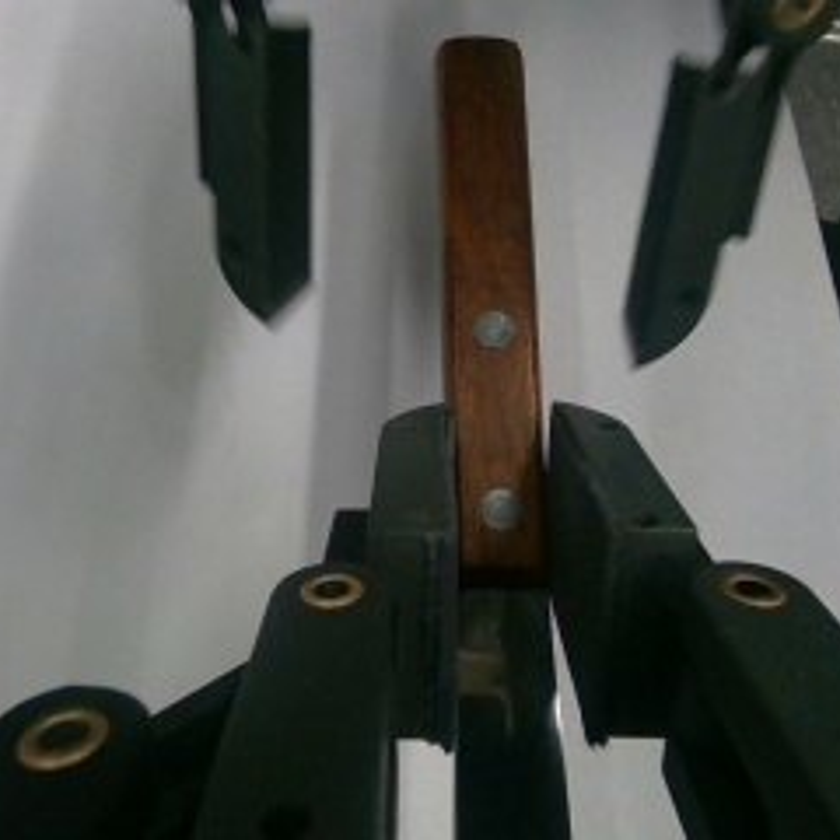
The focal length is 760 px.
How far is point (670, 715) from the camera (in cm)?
7.5
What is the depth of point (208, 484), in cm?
16.2
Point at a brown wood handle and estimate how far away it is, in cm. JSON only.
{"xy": [488, 341], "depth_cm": 9.6}
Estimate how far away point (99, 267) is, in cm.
17.8
